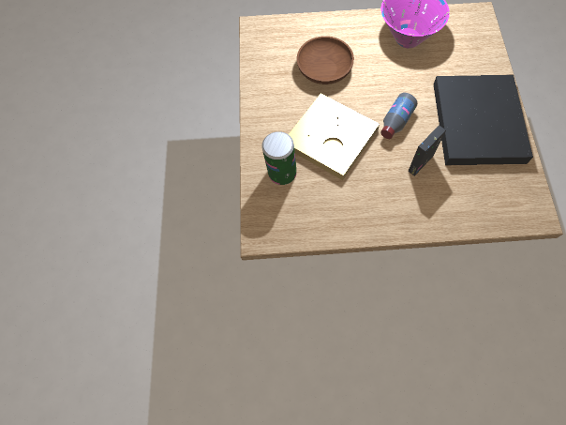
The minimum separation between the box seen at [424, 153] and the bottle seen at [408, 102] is 7.4cm.
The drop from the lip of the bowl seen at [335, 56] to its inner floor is 3.6cm.
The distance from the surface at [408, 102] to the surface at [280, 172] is 34.7cm.
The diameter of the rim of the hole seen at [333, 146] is 4.8cm.
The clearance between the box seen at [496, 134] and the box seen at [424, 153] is 2.5cm.
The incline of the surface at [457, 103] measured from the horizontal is 0°.
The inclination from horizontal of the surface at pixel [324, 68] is 0°.
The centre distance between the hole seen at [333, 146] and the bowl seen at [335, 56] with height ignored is 24.5cm.
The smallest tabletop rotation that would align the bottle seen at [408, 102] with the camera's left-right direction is 57°.
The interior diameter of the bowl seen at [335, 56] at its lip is 13.4cm.
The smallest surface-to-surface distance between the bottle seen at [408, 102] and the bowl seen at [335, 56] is 13.5cm.
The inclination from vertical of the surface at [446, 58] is 90°.
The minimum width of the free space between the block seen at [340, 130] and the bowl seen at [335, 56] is 2.5cm.
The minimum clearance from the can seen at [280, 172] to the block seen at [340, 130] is 2.6cm.
